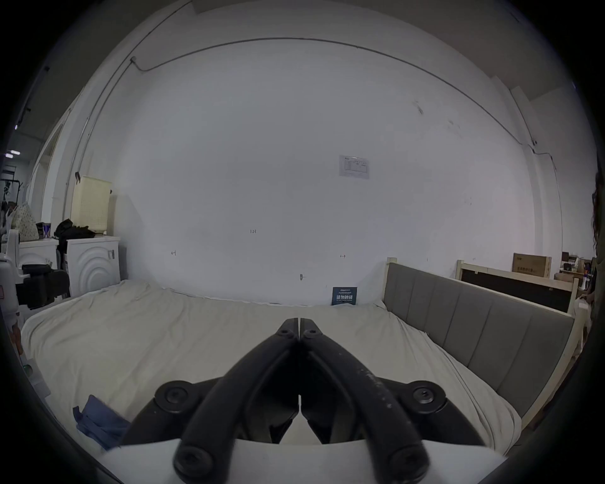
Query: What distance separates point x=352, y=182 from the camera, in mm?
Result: 1181 mm
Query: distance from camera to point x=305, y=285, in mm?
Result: 1186 mm
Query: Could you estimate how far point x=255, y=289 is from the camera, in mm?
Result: 1167 mm
